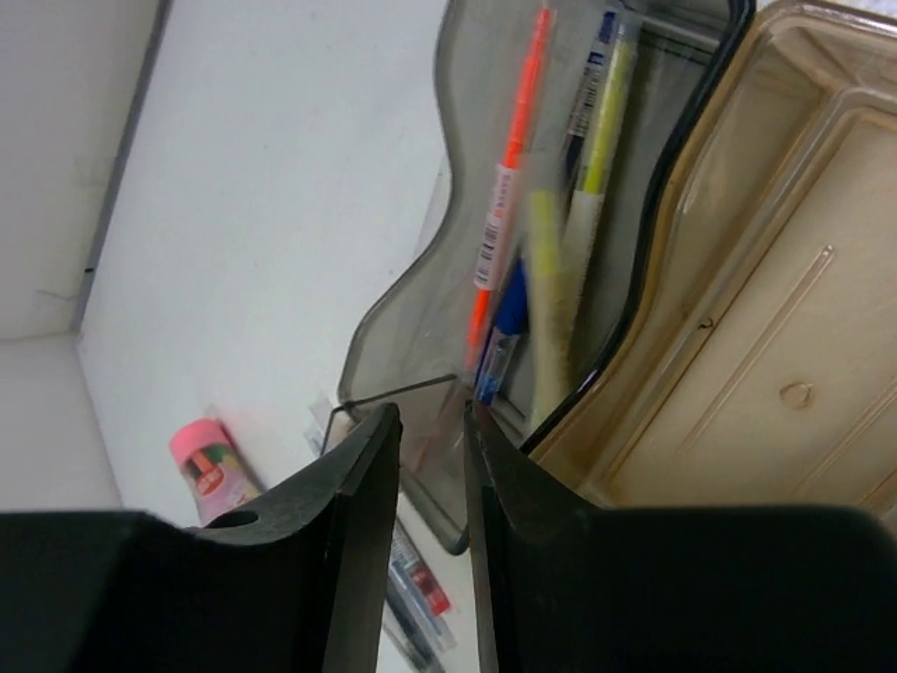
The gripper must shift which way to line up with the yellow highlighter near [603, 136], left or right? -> Right.
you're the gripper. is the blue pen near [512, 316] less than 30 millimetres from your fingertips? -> Nope.
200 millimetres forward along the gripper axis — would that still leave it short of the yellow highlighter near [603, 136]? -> Nope.
